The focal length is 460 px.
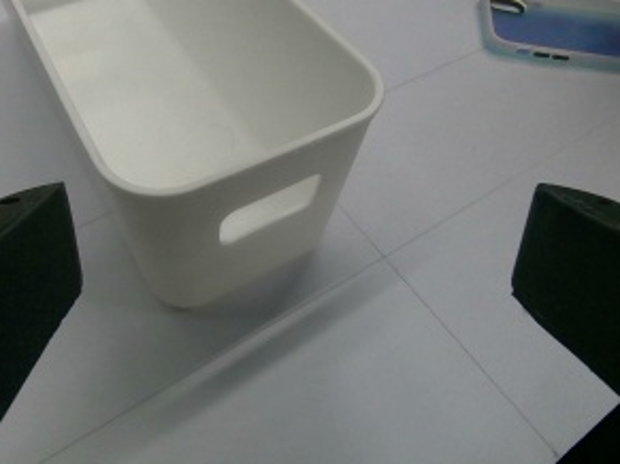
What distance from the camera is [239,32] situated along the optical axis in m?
0.225

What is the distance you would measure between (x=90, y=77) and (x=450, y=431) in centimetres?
27.4

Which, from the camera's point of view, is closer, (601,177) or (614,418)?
(614,418)

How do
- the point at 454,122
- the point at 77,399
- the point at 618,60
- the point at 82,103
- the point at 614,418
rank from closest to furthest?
the point at 77,399
the point at 614,418
the point at 82,103
the point at 454,122
the point at 618,60

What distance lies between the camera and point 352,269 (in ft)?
0.746

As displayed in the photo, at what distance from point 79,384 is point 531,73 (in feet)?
1.090

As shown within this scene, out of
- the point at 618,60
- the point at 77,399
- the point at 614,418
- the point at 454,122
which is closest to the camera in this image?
the point at 77,399

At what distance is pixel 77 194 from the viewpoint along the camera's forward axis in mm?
230

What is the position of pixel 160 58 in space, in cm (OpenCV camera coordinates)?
(-9.6, -11.2, 29.1)

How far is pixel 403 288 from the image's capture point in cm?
22.5

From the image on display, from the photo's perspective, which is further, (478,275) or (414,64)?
(414,64)

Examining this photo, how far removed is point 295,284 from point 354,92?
3.63 inches

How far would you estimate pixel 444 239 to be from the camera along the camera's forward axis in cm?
24.4

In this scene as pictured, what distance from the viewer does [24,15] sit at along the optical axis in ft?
0.507

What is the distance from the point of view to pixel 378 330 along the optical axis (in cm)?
21.2

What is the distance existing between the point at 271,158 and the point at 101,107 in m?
0.177

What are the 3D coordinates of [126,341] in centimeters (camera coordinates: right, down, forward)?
(-7.9, 4.7, 19.2)

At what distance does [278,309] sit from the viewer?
210mm

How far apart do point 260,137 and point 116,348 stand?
0.133 m

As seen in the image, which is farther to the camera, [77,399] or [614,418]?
[614,418]

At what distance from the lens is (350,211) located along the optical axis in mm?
247

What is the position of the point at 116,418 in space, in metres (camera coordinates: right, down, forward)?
(-0.077, 0.074, 0.175)
